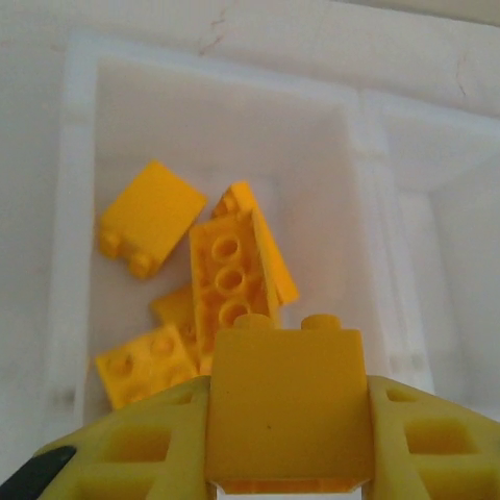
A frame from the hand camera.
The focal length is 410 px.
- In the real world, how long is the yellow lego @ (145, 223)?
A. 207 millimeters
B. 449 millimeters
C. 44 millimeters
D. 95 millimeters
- C
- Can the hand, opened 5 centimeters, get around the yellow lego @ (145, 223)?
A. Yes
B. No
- A
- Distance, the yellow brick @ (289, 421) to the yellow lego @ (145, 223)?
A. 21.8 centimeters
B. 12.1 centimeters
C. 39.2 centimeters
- B
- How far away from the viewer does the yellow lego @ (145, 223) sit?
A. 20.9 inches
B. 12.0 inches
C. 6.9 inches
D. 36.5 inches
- C
